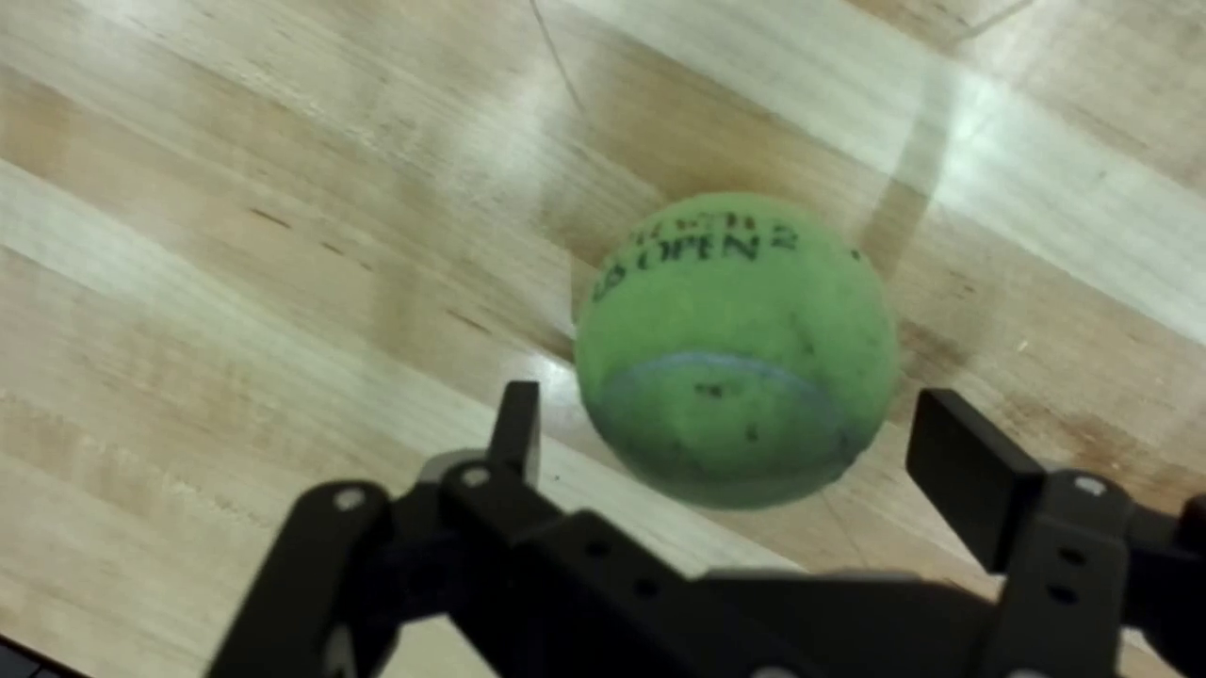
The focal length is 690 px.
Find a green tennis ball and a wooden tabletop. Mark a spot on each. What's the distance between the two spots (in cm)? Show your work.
Green tennis ball: at (735, 348), depth: about 11.6 cm
Wooden tabletop: at (236, 376), depth: about 21.5 cm
Offset across the image: about 13.7 cm
Depth offset = 21.5 - 11.6 = 9.9 cm
Distance = sqrt(offset across the image^2 + depth offset^2) = sqrt(13.7^2 + 9.9^2) = 16.9 cm
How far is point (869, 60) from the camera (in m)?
0.154
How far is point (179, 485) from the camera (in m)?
0.237
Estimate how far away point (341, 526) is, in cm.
9.9
